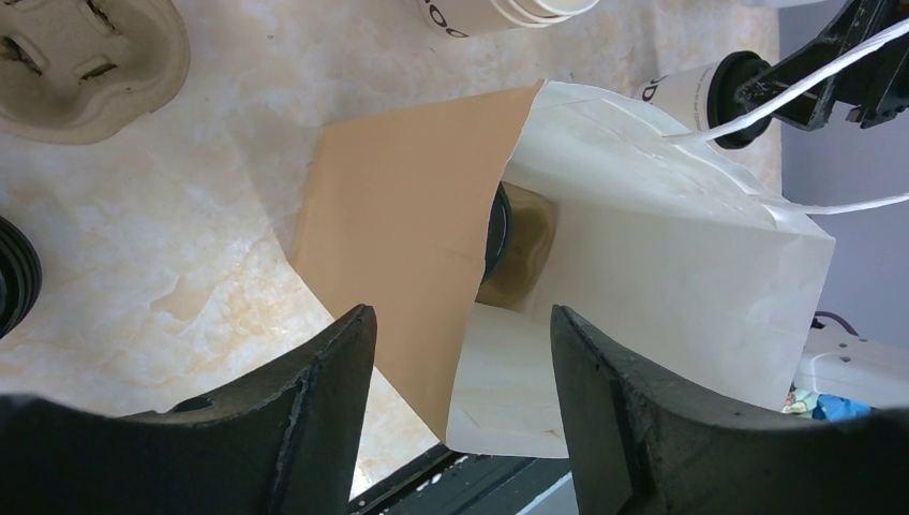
[request] The gripper tips — how far from the black lid at (743, 63)?
[A] 8.5 in [B] 16.4 in
[reply] [B] 16.4 in
